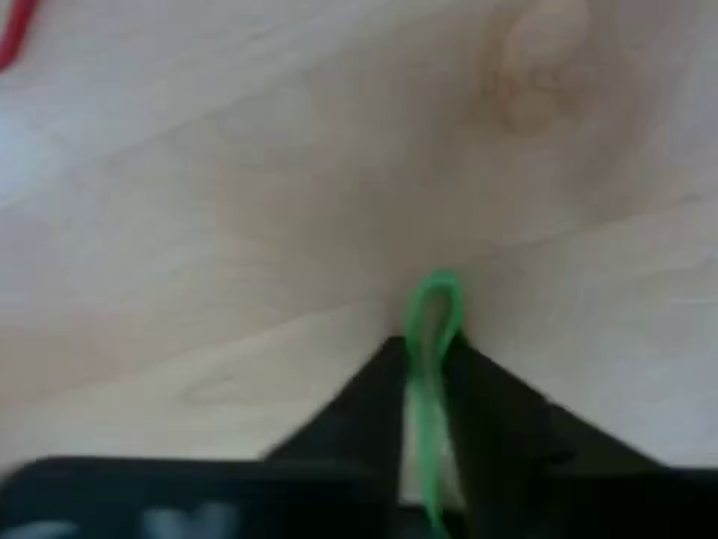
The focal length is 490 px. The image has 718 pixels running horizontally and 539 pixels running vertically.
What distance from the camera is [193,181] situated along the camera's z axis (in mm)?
97

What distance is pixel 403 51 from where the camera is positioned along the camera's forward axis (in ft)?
0.271

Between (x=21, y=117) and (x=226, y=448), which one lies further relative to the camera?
(x=226, y=448)

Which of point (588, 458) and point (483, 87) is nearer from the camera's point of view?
point (588, 458)

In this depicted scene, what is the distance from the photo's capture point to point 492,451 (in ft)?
0.232

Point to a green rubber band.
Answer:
(434, 300)

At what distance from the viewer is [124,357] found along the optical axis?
0.118 meters

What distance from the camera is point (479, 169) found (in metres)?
0.088

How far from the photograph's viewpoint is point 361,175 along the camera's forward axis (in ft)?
0.302

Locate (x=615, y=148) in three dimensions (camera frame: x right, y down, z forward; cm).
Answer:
(4.5, -2.1, 8.4)

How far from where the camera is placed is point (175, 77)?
0.090 m

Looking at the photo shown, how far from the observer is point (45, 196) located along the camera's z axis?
0.338 feet

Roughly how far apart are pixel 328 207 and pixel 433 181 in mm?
21

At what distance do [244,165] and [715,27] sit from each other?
0.082 metres

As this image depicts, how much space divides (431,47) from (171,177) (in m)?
0.056

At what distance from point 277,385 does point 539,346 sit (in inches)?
2.35

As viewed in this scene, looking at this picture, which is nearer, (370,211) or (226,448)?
(370,211)

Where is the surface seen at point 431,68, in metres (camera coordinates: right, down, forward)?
(0.012, -0.034, 0.083)
